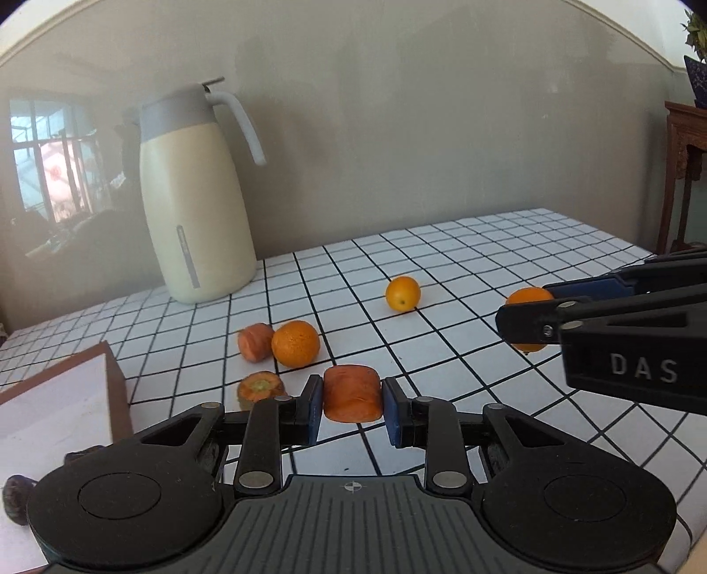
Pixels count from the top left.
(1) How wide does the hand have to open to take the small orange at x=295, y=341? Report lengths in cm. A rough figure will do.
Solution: 4 centimetres
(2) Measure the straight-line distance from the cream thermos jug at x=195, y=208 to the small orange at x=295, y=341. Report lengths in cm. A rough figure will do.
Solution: 21 centimetres
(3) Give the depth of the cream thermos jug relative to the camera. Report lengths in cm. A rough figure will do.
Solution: 34 centimetres
